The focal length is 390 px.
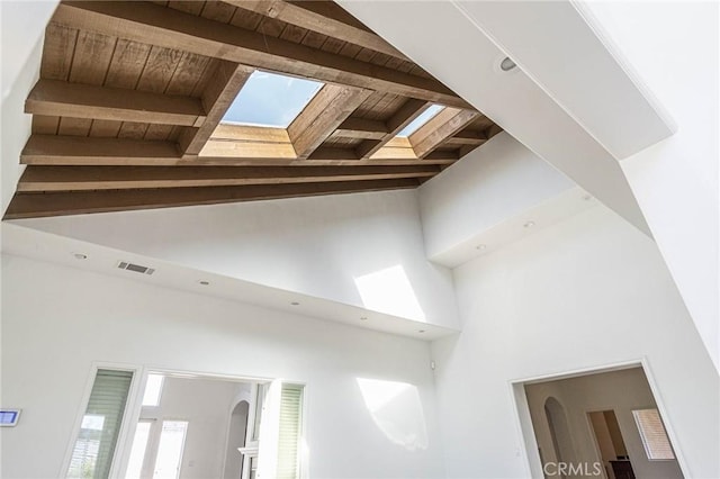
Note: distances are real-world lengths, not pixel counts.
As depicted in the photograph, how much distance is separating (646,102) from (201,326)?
479 cm

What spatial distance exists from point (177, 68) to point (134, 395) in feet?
11.4

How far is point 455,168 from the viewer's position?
6574 millimetres

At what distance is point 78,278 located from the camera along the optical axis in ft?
13.8

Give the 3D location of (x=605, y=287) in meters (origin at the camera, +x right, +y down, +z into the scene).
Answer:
(3.15, 0.61, 5.02)

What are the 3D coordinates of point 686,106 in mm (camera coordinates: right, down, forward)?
(1405, -573, 1685)

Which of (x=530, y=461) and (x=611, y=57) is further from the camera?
(x=530, y=461)

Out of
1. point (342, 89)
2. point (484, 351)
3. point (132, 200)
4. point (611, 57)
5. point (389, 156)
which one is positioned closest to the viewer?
point (611, 57)

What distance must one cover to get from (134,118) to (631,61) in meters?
2.82

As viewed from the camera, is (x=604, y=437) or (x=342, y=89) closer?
(x=342, y=89)

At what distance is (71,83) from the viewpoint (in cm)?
241

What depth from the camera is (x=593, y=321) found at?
5039 millimetres

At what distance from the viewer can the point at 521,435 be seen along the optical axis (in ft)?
17.6

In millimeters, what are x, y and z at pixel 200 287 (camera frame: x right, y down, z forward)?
(-1931, 580, 4754)

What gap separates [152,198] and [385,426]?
4.43 m

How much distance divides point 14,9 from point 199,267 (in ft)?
11.5

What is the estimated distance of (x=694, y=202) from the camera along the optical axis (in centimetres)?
151

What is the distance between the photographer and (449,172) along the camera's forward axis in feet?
21.9

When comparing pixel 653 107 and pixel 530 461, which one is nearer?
pixel 653 107

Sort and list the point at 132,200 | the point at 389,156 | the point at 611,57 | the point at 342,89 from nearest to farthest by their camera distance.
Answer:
1. the point at 611,57
2. the point at 342,89
3. the point at 132,200
4. the point at 389,156

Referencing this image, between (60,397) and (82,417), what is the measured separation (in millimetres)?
296

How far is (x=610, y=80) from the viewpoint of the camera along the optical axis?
1.46 metres

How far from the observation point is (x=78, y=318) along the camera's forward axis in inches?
161
